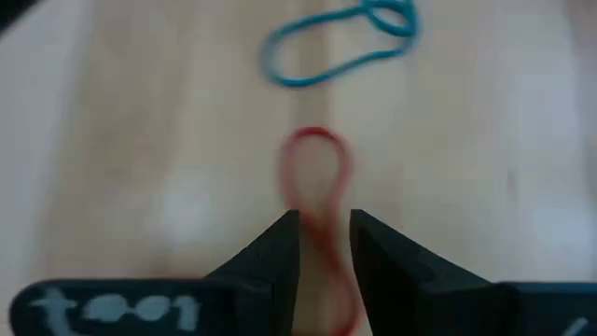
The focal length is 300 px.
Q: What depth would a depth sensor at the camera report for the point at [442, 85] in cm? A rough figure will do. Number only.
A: 13
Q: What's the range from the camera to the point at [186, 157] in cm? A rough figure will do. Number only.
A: 12
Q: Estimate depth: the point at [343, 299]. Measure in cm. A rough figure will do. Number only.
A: 11
